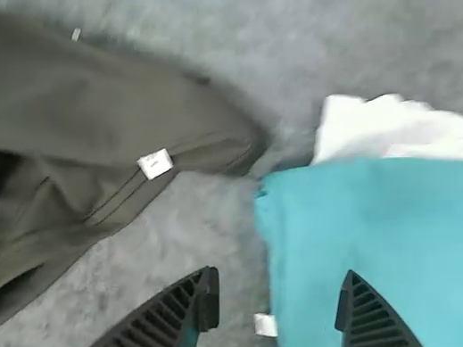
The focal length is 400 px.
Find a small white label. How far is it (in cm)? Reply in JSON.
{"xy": [155, 164], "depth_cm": 24.1}
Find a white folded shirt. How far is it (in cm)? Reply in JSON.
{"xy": [383, 124], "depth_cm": 25.0}
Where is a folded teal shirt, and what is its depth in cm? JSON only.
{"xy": [400, 267], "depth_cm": 24.0}
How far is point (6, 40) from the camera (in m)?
0.23
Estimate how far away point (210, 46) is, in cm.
24.0
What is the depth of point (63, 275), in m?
0.26
